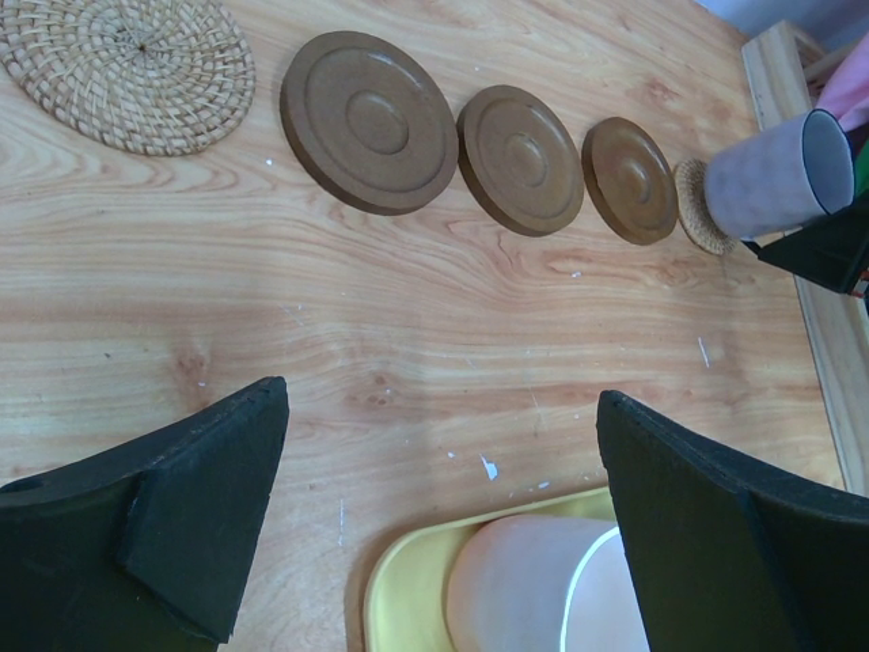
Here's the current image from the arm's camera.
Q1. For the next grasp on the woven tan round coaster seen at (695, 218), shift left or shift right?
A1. Right!

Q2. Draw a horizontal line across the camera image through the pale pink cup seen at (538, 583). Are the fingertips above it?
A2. Yes.

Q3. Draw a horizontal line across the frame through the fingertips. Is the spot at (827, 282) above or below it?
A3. The spot at (827, 282) appears above the fingertips in the frame.

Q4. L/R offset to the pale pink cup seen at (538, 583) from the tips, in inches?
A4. Estimate: 1.6 in to the right.

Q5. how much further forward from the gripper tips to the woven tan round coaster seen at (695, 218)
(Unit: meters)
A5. Around 0.316 m to go.

